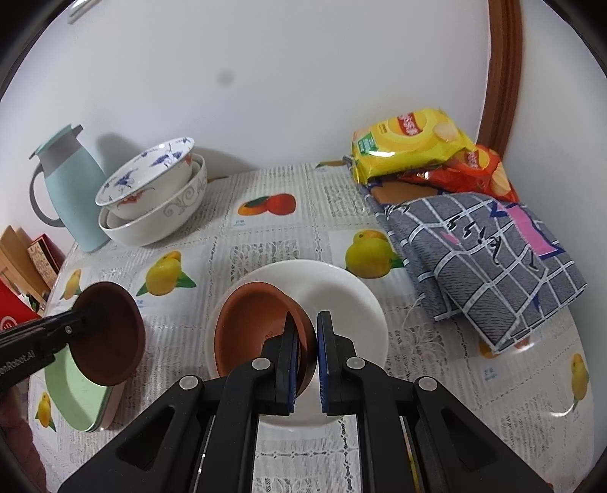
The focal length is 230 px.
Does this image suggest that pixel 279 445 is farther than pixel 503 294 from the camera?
No

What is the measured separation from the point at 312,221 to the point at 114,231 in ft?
0.864

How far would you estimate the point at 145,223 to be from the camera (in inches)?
9.07

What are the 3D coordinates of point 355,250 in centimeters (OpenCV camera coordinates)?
(5.1, -0.9, 25.1)

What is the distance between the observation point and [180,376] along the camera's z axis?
6.83 inches

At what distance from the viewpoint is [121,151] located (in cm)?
31.2

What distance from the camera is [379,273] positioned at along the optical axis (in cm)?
23.6

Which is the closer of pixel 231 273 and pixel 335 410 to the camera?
pixel 335 410

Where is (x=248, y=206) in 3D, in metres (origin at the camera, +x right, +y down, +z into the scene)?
(-0.087, -0.076, 0.324)

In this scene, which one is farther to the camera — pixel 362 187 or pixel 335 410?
pixel 362 187

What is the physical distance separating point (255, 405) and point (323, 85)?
41.5cm

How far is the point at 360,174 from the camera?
12.10 inches

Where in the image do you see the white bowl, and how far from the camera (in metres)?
(342, 296), 0.170 metres

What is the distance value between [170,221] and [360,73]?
374 mm

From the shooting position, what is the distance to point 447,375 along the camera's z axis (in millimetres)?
159

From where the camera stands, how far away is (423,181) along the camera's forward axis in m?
0.309

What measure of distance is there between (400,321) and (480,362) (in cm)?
9.5

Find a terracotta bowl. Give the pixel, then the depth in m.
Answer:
(262, 330), 0.123 m

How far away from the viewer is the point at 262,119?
1.116ft
